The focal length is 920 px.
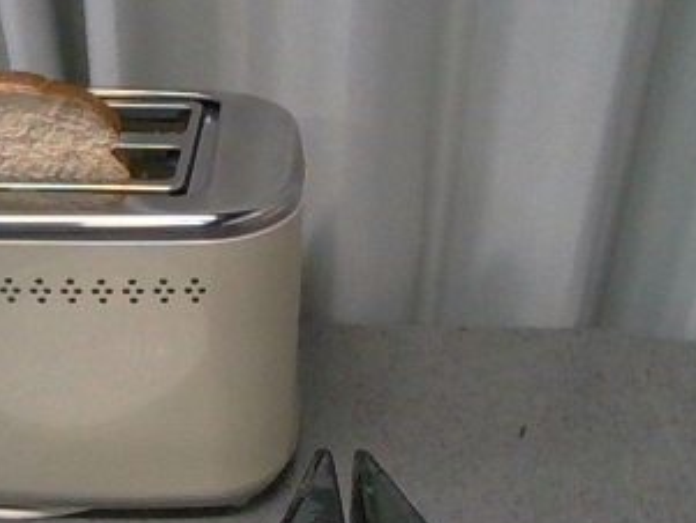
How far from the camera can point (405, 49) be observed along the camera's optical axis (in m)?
0.580

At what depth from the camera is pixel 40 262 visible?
0.381 metres

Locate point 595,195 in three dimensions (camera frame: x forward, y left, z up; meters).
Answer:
(0.606, -0.155, 0.042)

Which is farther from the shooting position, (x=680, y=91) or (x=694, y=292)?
(x=694, y=292)

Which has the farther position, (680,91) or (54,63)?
(680,91)

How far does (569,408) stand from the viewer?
580 mm

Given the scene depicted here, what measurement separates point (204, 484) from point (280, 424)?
0.049 metres

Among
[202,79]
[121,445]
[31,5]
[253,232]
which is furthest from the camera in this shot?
[202,79]

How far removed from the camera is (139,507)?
46.4 centimetres

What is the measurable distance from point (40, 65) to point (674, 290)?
18.02 inches

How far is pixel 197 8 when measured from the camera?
0.588 metres

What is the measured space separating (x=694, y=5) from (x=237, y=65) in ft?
0.947

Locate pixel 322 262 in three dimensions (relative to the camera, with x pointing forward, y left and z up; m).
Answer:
(0.633, 0.019, -0.001)

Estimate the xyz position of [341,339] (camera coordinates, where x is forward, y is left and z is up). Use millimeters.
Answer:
(629, 6, -52)

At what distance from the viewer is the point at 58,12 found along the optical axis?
1.877ft

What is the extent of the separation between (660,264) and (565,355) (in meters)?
0.106

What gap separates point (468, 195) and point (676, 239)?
147 millimetres

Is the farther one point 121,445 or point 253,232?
point 121,445

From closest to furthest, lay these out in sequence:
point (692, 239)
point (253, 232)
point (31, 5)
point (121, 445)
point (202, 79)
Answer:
point (253, 232) → point (121, 445) → point (31, 5) → point (202, 79) → point (692, 239)

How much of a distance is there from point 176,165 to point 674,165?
36.8cm

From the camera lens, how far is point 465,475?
521mm

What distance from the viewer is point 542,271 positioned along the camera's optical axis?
2.104 feet

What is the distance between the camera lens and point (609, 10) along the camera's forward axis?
0.545 m
